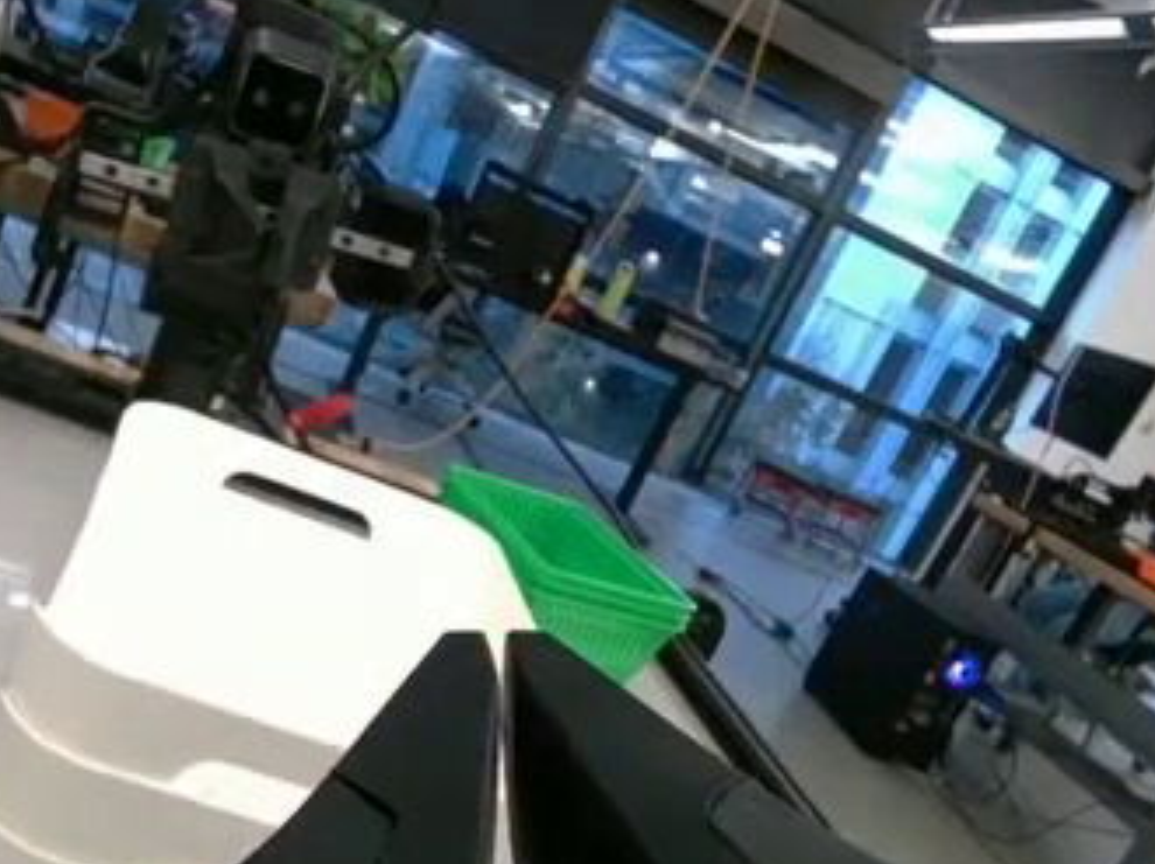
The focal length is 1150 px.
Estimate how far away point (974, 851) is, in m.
3.227
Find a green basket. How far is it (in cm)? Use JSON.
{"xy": [603, 596], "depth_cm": 64.4}
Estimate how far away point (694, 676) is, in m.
0.768
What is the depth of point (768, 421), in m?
4.839
